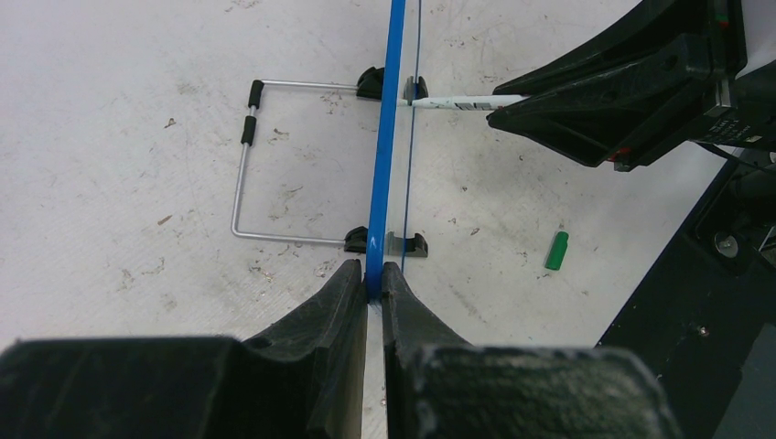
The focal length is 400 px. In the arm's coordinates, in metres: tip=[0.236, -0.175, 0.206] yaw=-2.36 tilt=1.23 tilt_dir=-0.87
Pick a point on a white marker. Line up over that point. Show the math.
White marker: pixel (454, 102)
Going straight down, the gripper lands at: (372, 269)
Error right in the image ≈ 0.070 m
Error up in the image ≈ 0.140 m
Image right, in the arm's axes = (cos(yaw), sin(yaw)) = (cos(-2.36), sin(-2.36)) = (-0.710, -0.704)
Image up, in the arm's axes = (-sin(yaw), cos(yaw)) = (0.704, -0.710)
Move = error right × image right + error up × image up = 0.070 × (-0.710, -0.704) + 0.140 × (0.704, -0.710) = (0.049, -0.149) m
New position = tip + move = (0.236, -0.175) + (0.049, -0.149) = (0.285, -0.324) m
Length of the move = √(0.049² + (-0.149)²) = 0.157 m
Already lined up (within 0.02 m)? 0.157 ≥ 0.02, so no
